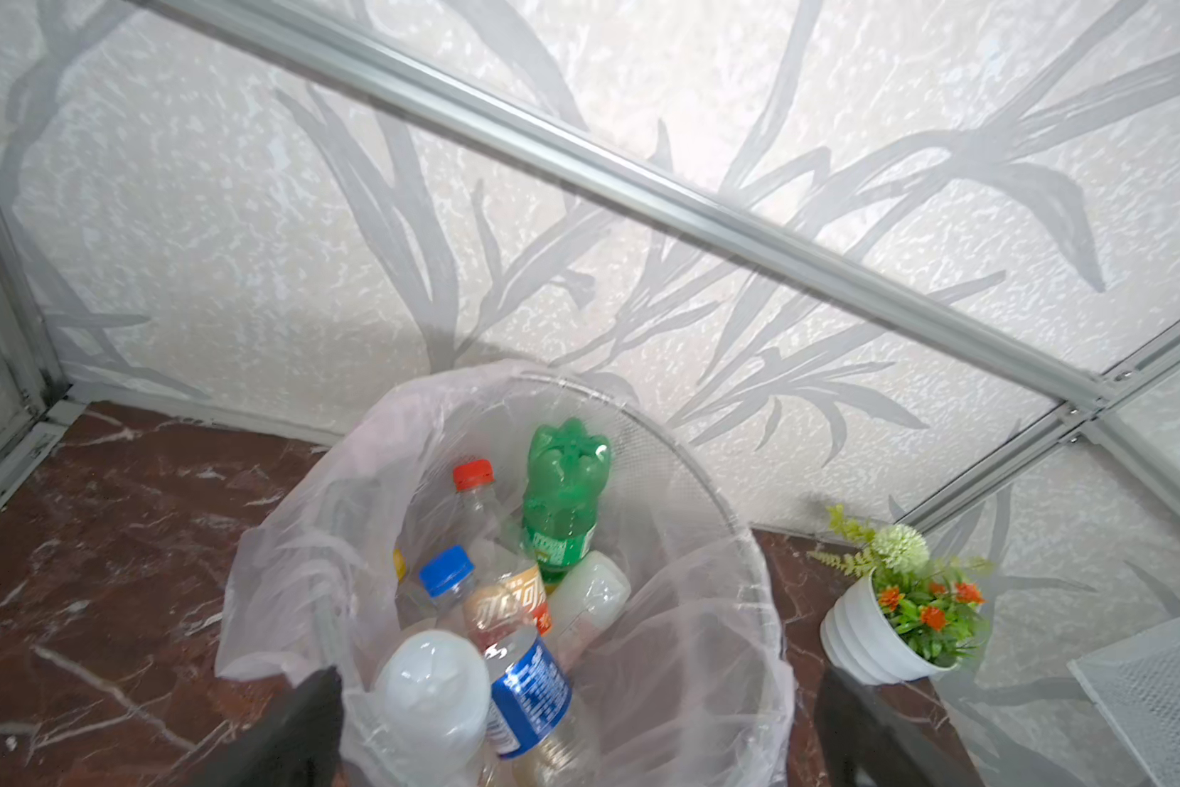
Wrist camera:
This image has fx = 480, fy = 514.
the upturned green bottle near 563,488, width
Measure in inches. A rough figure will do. about 2 inches
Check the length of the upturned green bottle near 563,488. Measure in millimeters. about 130 millimeters
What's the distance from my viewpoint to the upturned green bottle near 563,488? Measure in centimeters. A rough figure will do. about 34 centimeters
